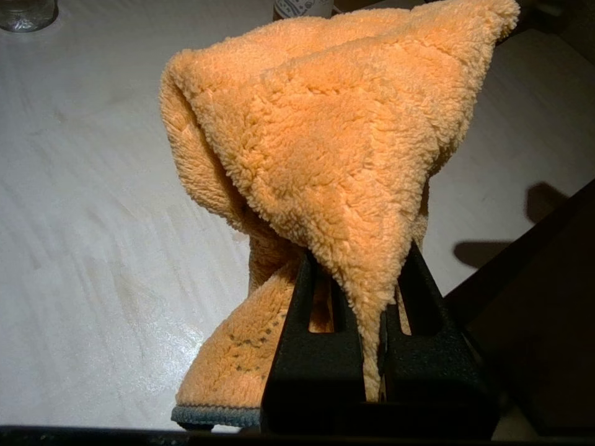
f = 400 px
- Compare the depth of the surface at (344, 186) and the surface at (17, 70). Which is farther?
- the surface at (17, 70)
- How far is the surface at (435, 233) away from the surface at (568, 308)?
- 55.7 centimetres
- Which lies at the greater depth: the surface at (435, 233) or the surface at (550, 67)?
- the surface at (550, 67)
